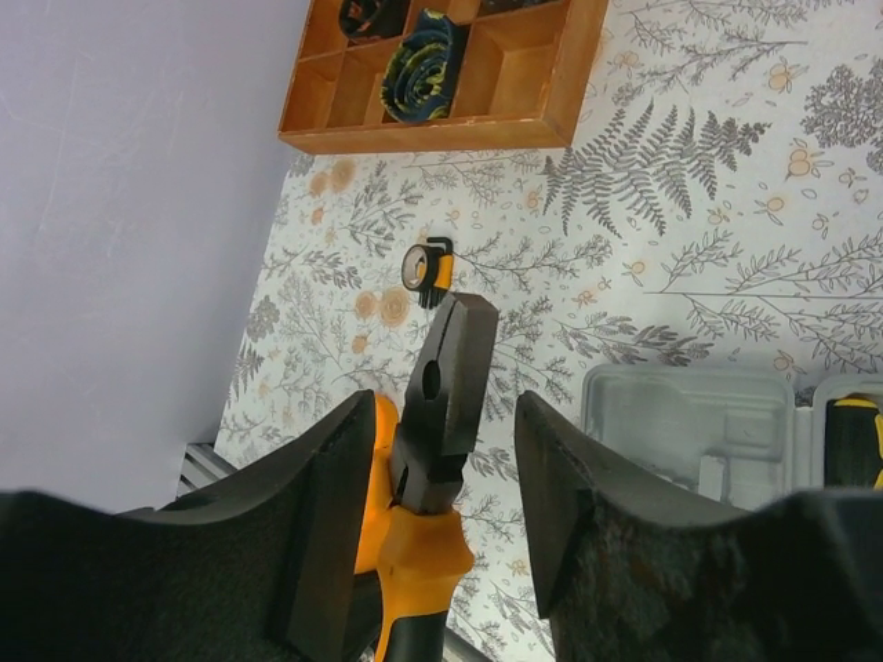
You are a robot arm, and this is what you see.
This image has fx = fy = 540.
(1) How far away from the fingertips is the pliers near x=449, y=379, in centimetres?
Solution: 3.1
